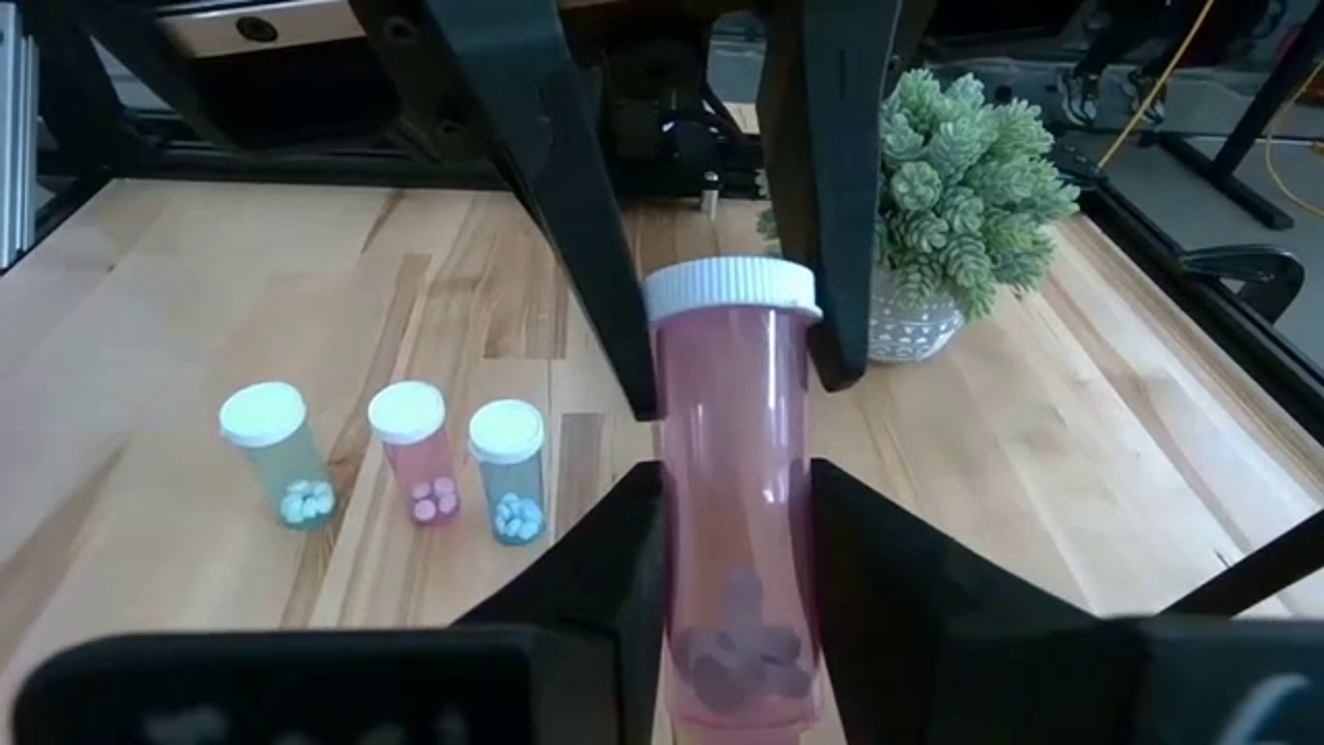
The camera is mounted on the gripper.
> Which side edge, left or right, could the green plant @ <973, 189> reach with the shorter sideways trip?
right
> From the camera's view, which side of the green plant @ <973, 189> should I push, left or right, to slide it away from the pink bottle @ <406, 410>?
left
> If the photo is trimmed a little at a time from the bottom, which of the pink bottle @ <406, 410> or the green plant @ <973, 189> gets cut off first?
the pink bottle
